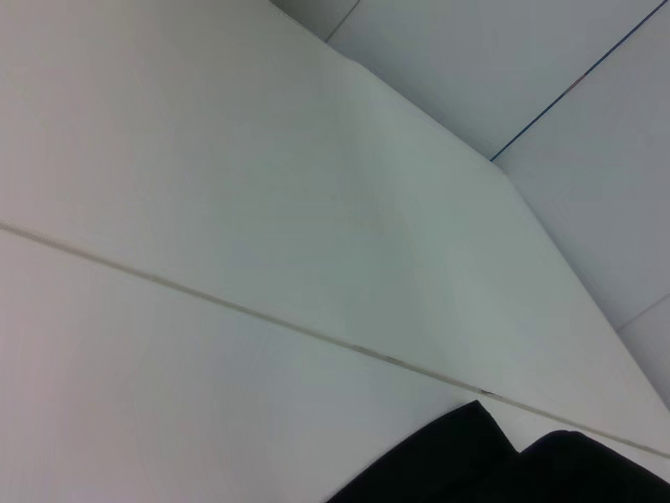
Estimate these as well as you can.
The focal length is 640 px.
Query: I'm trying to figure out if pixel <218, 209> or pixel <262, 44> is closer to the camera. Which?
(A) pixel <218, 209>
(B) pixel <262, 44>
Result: A
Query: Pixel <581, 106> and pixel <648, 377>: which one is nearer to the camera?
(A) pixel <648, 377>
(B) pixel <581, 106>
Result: A
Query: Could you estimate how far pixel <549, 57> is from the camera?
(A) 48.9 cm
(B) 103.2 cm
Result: B
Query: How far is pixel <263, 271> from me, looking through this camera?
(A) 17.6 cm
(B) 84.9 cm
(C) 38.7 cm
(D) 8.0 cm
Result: C
